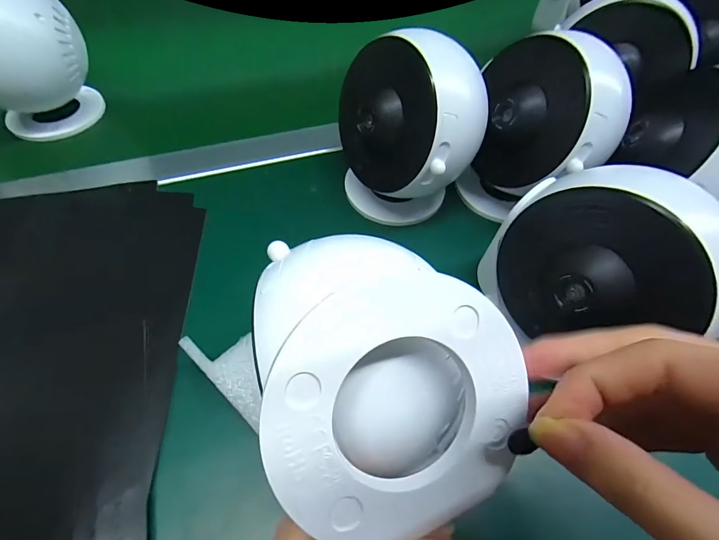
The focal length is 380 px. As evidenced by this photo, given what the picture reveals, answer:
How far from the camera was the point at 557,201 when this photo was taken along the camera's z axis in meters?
0.193

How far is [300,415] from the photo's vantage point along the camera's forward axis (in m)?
0.105

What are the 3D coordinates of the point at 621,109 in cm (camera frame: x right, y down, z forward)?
(16.6, -10.2, 23.8)

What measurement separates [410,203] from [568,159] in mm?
117

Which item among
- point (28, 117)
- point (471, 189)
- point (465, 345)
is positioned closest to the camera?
point (465, 345)

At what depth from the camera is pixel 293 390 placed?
0.342 feet

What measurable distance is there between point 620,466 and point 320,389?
0.078 metres

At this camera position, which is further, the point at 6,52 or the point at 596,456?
the point at 6,52

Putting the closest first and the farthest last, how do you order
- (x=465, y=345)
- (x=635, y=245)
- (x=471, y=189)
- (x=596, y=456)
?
1. (x=596, y=456)
2. (x=465, y=345)
3. (x=635, y=245)
4. (x=471, y=189)

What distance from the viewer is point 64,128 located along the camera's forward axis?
37.2 centimetres

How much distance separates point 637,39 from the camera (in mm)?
289

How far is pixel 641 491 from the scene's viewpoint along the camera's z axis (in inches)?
3.52

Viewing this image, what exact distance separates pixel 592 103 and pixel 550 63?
41 mm

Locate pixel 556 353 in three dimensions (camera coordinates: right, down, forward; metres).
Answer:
(0.065, 0.027, 0.124)

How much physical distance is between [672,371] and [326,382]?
0.301 ft

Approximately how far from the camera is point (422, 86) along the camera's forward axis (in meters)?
0.223

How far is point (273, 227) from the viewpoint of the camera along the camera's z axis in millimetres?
310

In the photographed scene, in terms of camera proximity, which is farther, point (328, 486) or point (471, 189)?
point (471, 189)

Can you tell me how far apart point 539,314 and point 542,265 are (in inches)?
1.14

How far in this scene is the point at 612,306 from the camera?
182 millimetres

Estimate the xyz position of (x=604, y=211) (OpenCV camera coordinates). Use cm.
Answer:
(11.5, -2.7, 17.6)

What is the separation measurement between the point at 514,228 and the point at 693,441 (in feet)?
0.402

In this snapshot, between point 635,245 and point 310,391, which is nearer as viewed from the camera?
point 310,391
